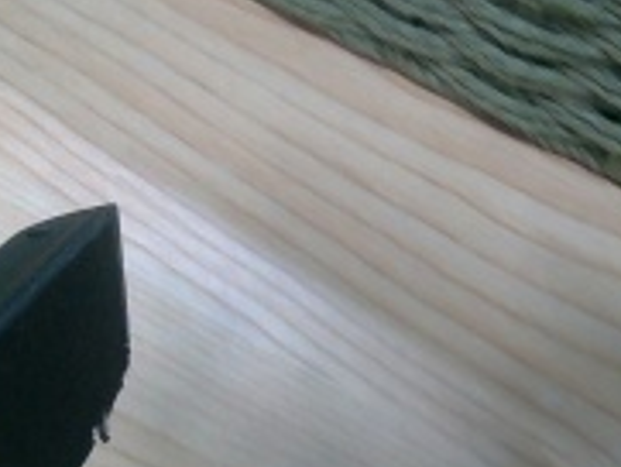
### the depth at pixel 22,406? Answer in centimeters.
Approximately 7 cm.

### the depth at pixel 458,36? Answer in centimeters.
Approximately 15 cm.

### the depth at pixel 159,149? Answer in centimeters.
Approximately 16 cm.

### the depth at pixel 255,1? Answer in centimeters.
Approximately 18 cm.

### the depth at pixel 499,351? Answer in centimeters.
Approximately 13 cm.

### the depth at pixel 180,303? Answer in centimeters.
Approximately 14 cm.

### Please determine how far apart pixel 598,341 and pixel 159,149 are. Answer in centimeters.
Approximately 10 cm.

